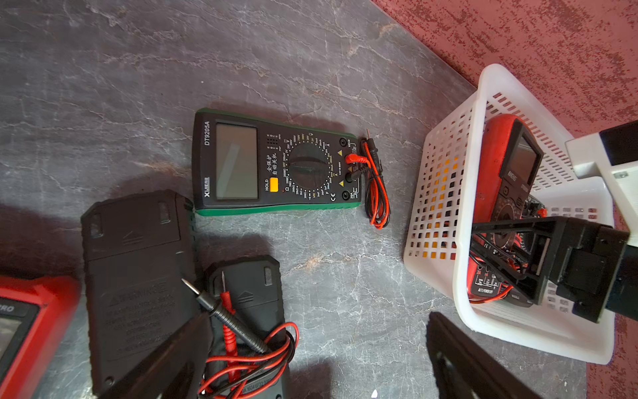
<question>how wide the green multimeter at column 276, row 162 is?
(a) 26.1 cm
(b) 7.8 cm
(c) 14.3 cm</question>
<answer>b</answer>
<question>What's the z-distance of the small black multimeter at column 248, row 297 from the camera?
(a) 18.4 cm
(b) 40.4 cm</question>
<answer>a</answer>
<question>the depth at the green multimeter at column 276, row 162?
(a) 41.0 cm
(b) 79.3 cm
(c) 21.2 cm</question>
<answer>c</answer>
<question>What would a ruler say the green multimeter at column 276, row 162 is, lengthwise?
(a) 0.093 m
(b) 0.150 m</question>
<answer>b</answer>
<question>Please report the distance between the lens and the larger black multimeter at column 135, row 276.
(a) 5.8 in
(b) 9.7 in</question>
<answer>a</answer>
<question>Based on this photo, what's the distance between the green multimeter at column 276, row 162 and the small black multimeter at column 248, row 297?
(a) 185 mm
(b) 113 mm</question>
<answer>b</answer>
